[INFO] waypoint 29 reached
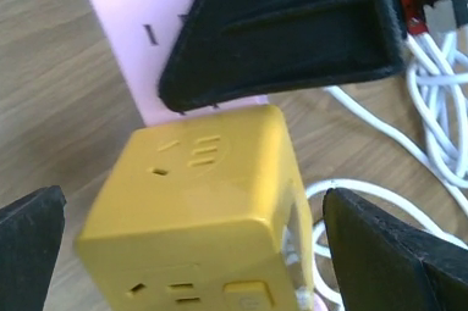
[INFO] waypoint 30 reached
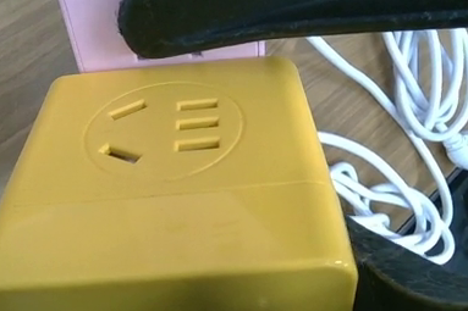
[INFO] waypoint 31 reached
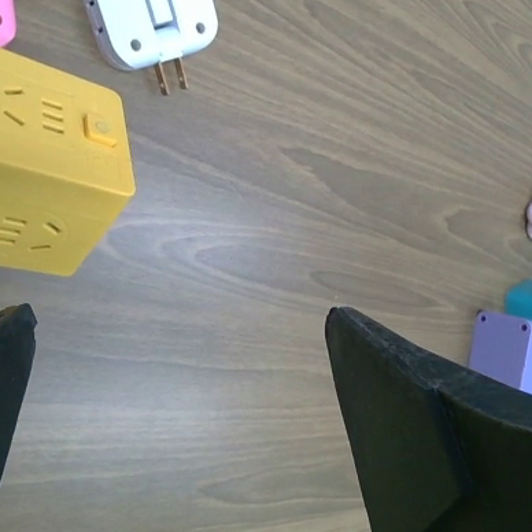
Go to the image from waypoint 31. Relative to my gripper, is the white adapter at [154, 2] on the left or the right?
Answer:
left
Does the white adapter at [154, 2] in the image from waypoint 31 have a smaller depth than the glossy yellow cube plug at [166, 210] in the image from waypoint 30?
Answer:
No
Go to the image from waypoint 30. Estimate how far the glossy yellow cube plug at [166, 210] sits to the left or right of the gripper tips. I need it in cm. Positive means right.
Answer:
-0.2
